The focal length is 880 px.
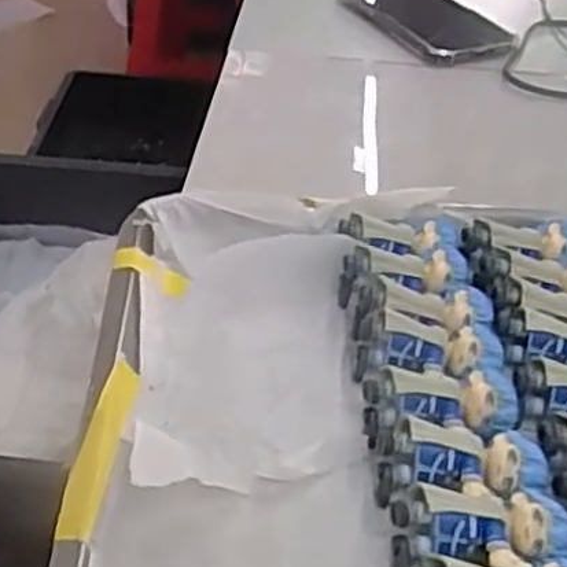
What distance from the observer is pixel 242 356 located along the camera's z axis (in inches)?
16.02

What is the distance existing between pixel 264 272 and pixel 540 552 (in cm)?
18.6

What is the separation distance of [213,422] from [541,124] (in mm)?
429

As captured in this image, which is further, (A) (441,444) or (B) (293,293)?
(B) (293,293)

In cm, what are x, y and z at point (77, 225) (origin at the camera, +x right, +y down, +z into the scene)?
(-21.4, -6.0, 89.9)

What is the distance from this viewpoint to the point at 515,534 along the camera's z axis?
0.322 metres

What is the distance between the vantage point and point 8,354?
2.508 feet

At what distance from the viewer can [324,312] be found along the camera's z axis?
44.0cm

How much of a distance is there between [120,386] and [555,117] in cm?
45.1

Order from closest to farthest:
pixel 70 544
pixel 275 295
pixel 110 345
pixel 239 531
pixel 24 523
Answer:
pixel 70 544
pixel 239 531
pixel 110 345
pixel 275 295
pixel 24 523

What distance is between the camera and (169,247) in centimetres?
45.1

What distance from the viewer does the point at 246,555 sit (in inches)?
12.97

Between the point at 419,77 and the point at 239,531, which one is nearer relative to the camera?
the point at 239,531

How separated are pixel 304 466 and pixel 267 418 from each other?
0.102ft

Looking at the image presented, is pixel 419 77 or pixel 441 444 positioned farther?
pixel 419 77

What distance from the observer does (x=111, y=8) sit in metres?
2.647

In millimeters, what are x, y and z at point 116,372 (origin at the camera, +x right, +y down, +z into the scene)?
(-71, 38, 368)

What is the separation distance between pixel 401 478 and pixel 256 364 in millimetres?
85

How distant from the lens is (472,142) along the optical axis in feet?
2.388

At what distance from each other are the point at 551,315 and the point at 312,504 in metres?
0.142

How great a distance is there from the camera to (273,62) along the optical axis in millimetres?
729

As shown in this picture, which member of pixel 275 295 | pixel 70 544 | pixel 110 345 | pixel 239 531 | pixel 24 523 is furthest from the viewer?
pixel 24 523

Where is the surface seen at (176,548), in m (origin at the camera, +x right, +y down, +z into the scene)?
(-0.040, 0.097, 0.327)
